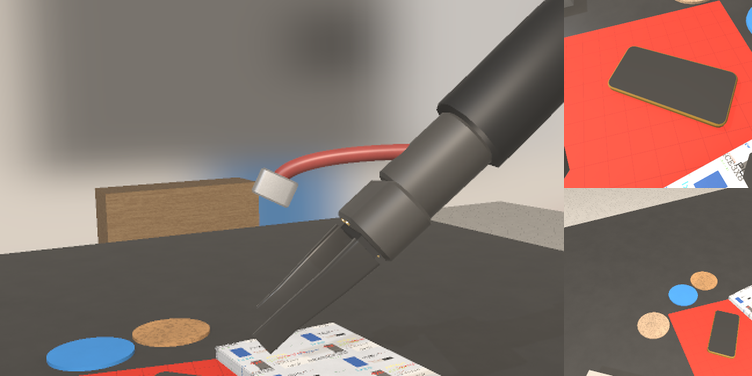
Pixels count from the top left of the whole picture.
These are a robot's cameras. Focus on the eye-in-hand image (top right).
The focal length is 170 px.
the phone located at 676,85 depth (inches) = 7.9
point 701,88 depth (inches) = 7.7
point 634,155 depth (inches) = 7.0
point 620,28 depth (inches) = 10.4
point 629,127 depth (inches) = 7.5
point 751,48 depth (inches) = 8.9
